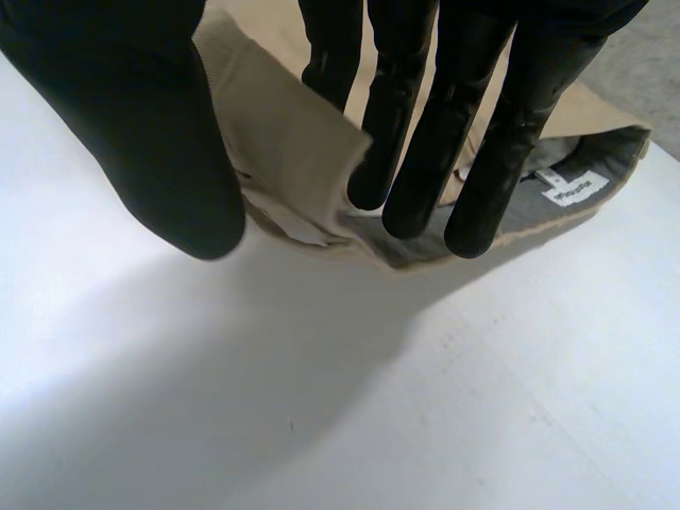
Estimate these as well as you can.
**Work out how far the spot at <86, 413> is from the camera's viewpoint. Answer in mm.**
142

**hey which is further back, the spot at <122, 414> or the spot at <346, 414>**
spot at <346, 414>

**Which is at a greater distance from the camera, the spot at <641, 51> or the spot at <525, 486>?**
spot at <641, 51>

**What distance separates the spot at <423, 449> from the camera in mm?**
168

